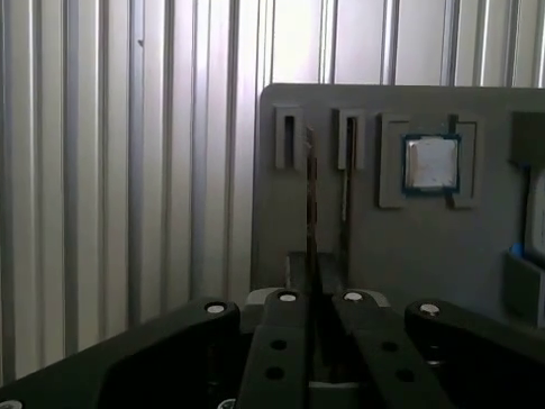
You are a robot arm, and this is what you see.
**Which side of the grey parts holder at (418,246) do I nudge, left or right, so it ends up farther from the middle of the image?**
left

**To get the grey parts holder at (418,246) centred in the shot as soon as possible, should the camera turn left or right?**
right

